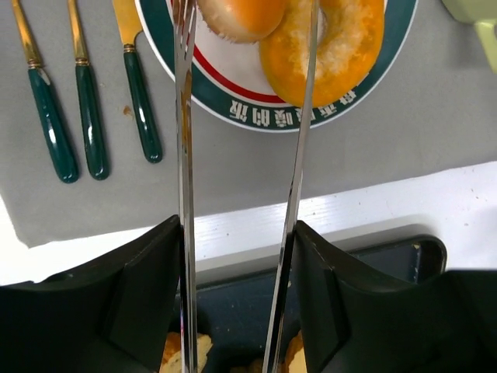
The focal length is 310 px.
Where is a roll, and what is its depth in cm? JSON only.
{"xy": [241, 11], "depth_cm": 17.4}
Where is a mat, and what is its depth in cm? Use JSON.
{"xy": [373, 148], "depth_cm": 27.9}
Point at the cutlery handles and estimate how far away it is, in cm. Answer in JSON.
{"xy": [50, 128], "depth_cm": 21.3}
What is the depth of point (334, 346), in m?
0.071
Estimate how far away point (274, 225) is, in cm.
29.9
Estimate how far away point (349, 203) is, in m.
0.308
